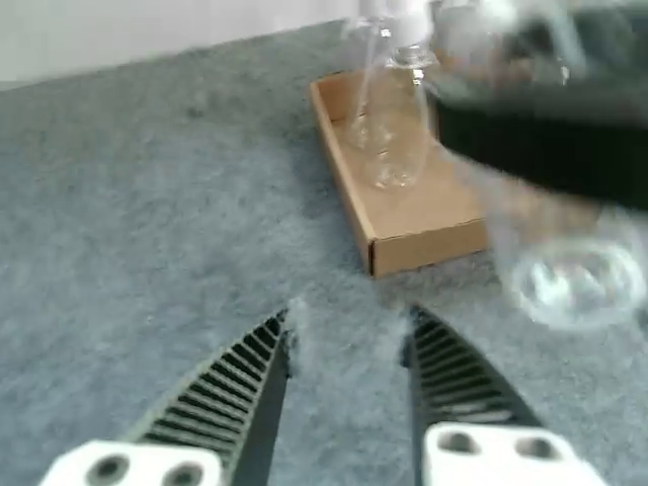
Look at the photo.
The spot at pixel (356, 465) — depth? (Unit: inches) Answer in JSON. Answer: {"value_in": 8.8}
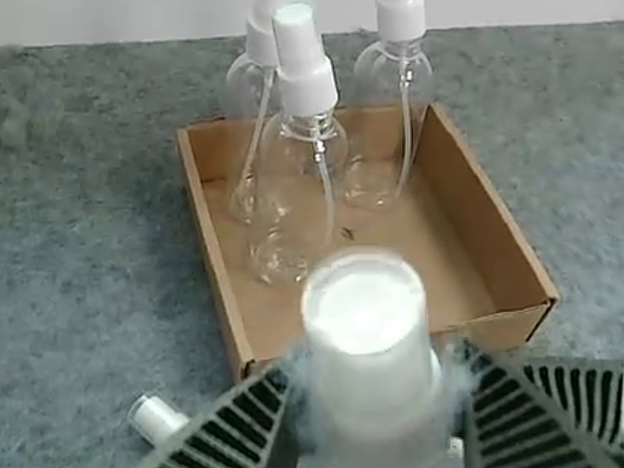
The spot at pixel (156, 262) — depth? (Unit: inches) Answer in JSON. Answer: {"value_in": 13.3}
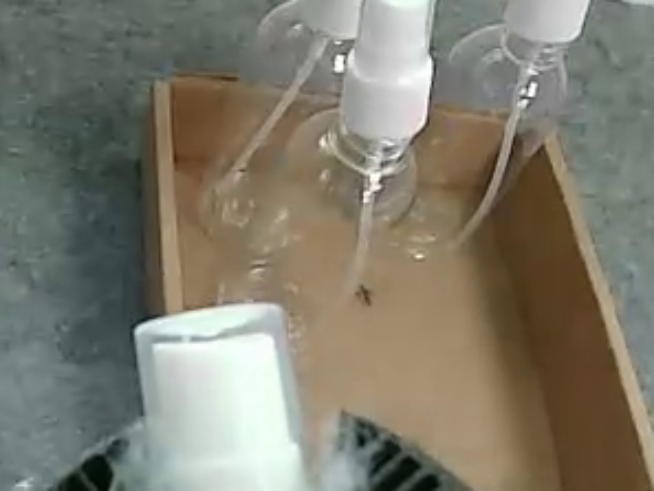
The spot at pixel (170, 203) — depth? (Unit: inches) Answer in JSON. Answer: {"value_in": 12.3}
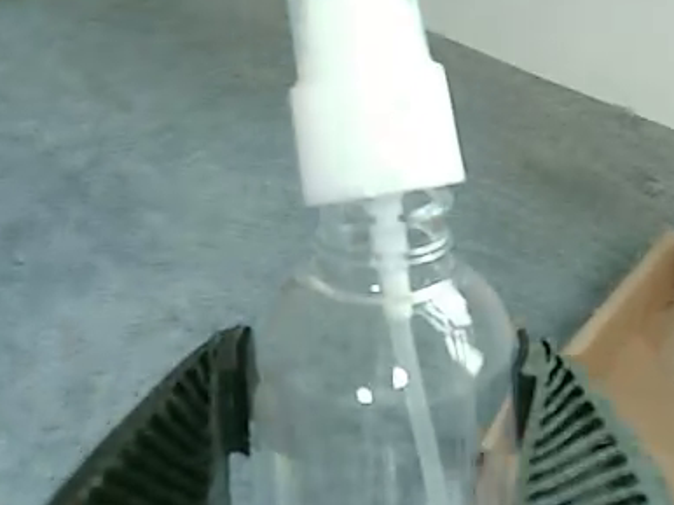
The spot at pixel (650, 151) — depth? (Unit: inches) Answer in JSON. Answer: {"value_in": 17.5}
